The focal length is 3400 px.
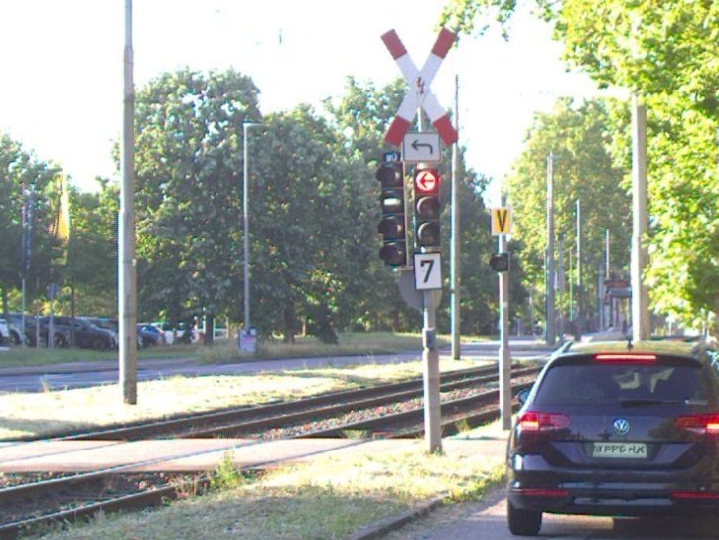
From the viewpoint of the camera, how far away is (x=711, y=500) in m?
24.3

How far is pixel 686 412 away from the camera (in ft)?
79.7

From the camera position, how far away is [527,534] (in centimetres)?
2522

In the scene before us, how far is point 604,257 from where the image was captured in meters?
47.7
